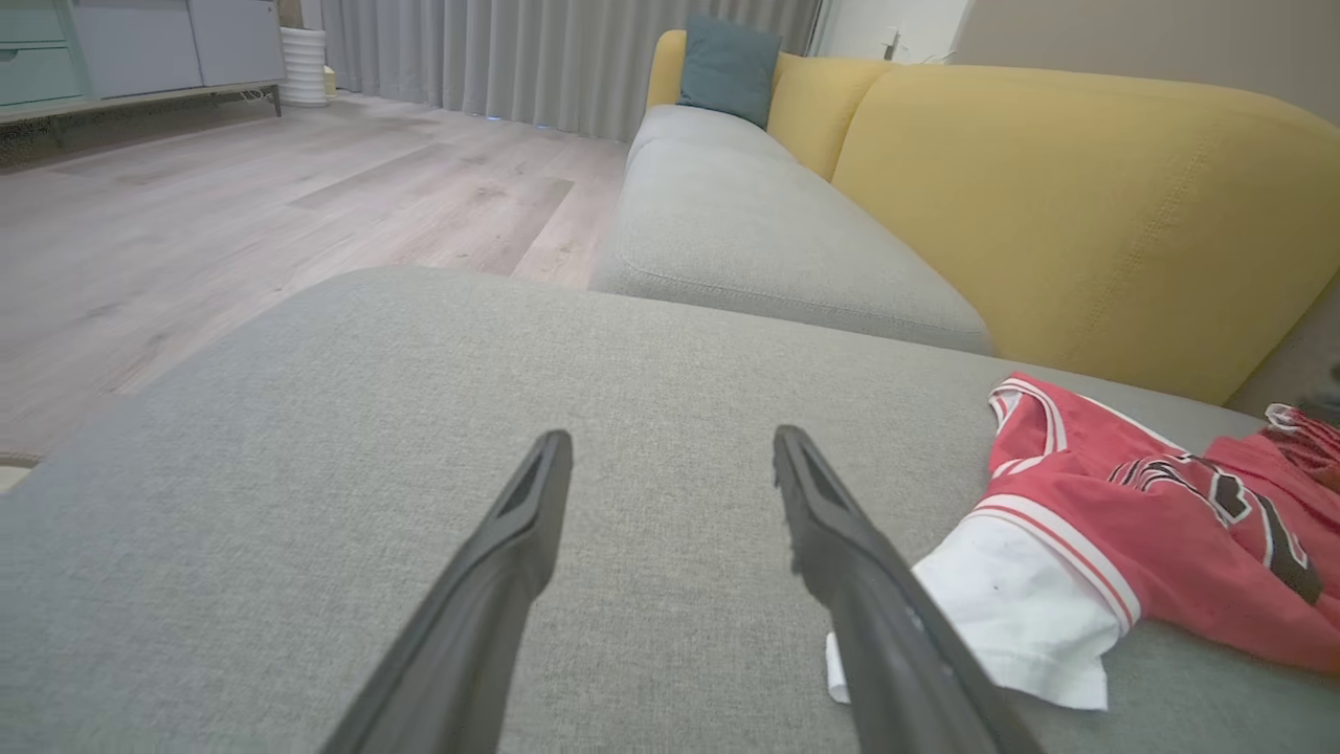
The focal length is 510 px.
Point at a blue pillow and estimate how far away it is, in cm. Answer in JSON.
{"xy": [733, 50], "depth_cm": 243.4}
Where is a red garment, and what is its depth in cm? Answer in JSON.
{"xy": [1198, 535], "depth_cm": 23.2}
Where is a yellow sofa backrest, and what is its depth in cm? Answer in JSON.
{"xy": [1114, 202], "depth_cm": 60.1}
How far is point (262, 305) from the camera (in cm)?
103.5
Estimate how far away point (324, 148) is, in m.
2.07
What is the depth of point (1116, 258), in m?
0.60
